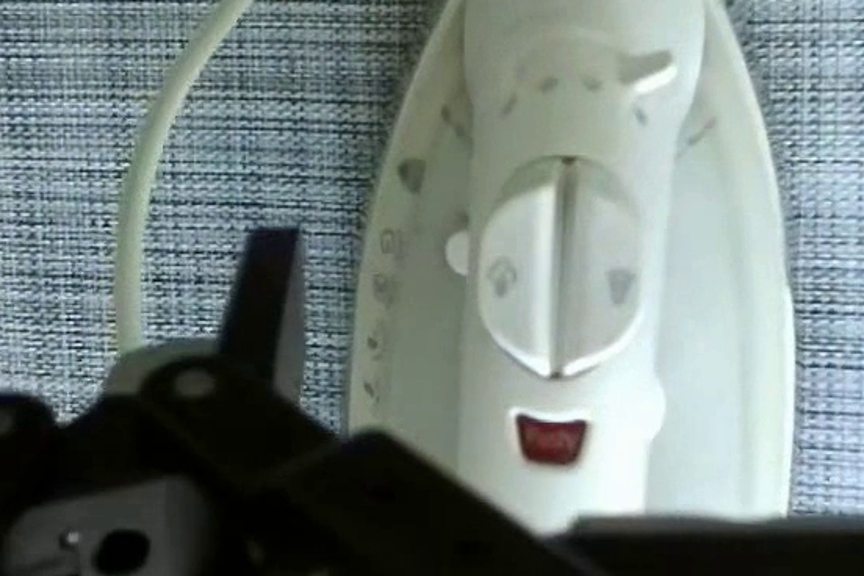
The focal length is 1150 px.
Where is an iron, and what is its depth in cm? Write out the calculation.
Location: (720, 255)
Endpoints: (385, 154), (772, 154)
Size in the image = 772 - 385 = 387 px
True size ~ 9.0 cm
Distance = focal length * true size / size in the image = 1150 * 9.0 / 387 = 26.7 cm
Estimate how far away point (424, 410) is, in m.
0.269
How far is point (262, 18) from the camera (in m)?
0.315
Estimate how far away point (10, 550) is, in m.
0.094
